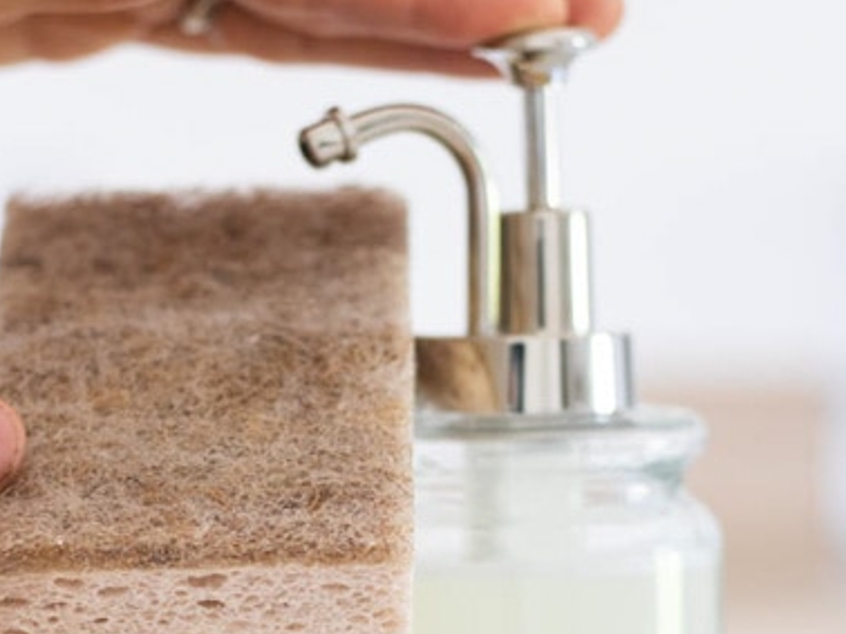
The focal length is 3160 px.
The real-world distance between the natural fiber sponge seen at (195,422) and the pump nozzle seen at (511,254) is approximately 2.6 inches.
